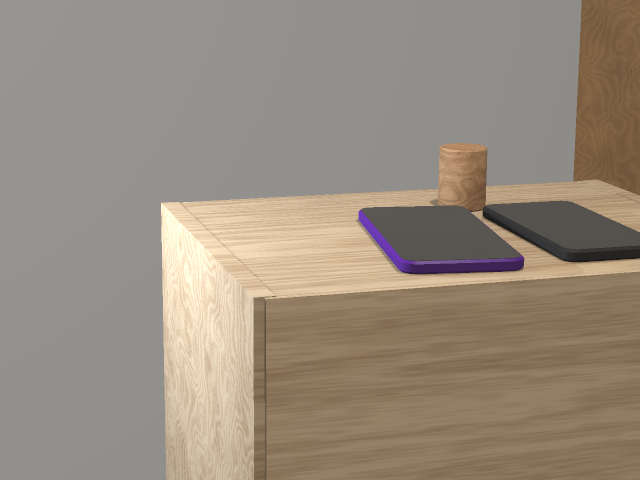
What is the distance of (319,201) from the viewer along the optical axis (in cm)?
107.2

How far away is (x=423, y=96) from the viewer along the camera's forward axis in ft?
12.273

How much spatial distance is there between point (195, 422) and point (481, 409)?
0.728ft

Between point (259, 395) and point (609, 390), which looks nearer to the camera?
point (259, 395)

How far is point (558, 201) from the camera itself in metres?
1.037

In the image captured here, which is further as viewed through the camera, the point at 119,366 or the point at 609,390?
the point at 119,366

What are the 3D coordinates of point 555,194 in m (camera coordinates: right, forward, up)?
(0.180, 1.104, 0.035)

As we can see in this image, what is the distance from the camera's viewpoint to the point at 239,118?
357.0cm

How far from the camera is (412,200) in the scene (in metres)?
1.078

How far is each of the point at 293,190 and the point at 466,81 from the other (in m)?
0.546

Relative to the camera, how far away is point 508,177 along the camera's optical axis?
12.744 feet

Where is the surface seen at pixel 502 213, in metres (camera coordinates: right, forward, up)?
(0.126, 0.995, 0.018)

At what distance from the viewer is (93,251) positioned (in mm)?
3506

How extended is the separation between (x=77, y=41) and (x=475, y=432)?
2668mm

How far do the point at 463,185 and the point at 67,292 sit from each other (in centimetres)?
257.8

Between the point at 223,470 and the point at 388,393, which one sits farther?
the point at 223,470

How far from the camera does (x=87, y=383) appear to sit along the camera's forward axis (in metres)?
3.573
